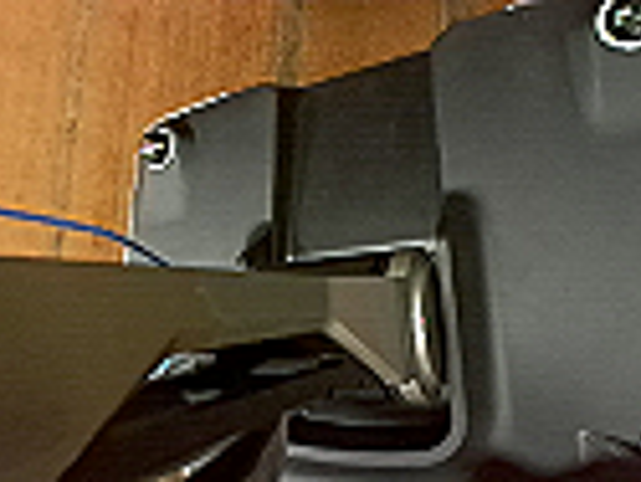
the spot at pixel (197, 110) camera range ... 60.9cm
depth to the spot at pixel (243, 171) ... 55.0cm
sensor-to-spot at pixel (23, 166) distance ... 128.8cm
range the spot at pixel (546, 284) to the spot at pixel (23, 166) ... 135.4cm
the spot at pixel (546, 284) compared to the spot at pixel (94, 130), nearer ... the spot at pixel (546, 284)
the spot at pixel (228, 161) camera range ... 56.4cm
